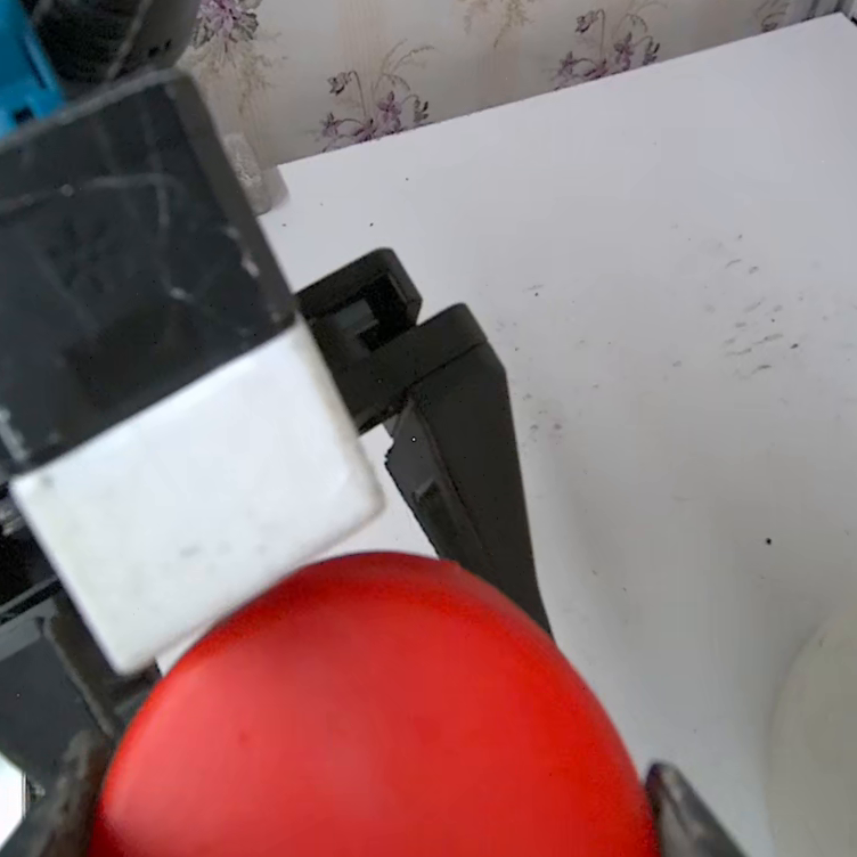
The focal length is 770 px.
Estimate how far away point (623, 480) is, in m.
0.467
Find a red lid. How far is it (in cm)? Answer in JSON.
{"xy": [373, 855], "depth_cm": 7.8}
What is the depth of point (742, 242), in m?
0.561
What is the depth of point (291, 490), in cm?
8.5
